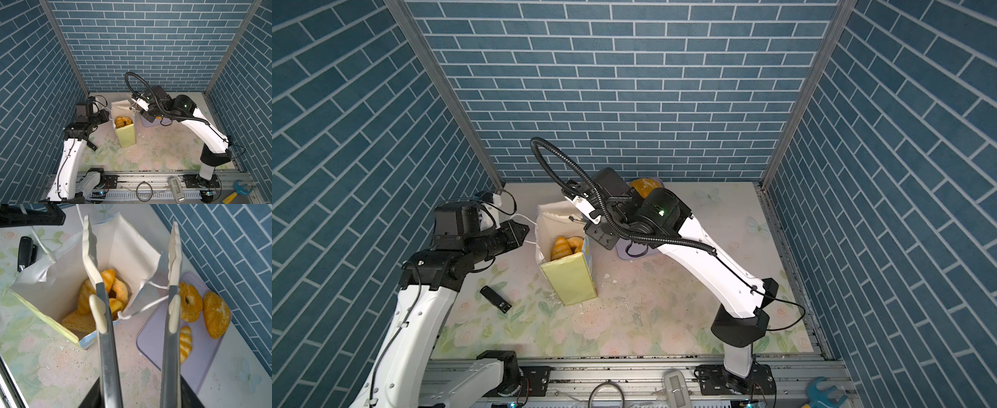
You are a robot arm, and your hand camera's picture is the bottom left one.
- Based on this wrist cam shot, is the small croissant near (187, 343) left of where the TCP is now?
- No.
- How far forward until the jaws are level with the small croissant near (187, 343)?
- Around 12.3 in forward.
